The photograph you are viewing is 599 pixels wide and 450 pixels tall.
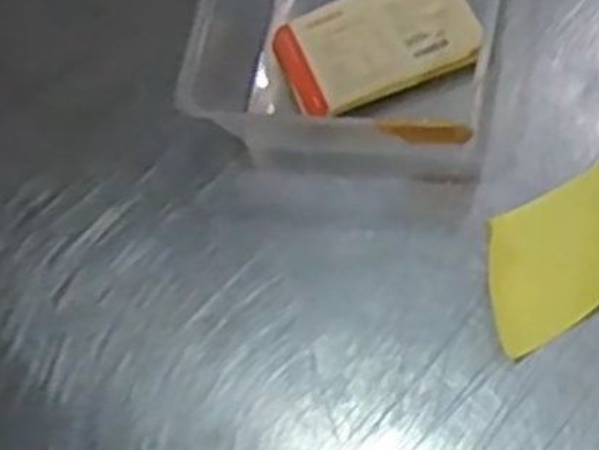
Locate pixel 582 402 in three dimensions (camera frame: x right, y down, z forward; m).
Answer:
(0.166, 0.107, 0.567)

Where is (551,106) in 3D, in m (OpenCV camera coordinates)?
(0.168, -0.080, 0.645)

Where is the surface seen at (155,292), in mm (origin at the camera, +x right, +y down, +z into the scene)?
(-85, 42, 678)

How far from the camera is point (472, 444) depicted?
580 mm

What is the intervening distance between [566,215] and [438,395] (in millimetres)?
135

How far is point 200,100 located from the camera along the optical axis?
66.8 centimetres

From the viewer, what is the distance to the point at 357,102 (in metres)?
0.674

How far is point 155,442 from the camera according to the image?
0.636 m

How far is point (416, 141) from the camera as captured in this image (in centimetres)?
63.9

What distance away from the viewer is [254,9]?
29.45 inches

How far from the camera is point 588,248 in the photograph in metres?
0.581

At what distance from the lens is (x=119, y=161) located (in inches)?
28.61

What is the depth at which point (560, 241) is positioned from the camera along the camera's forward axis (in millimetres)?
591
